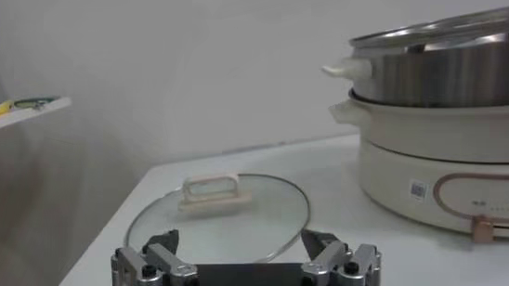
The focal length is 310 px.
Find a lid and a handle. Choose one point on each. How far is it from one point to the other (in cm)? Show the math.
Lid: at (239, 215), depth ≈ 47.0 cm
Handle: at (353, 68), depth ≈ 36.8 cm
Gap across the image ≈ 23.7 cm
Depth gap = 47.0 − 36.8 = 10.2 cm
Total distance = √(gap across the image² + depth gap²) = √(23.7² + 10.2²) = 25.8 cm
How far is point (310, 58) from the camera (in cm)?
67.3
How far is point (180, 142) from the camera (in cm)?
76.8
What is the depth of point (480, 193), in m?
0.303
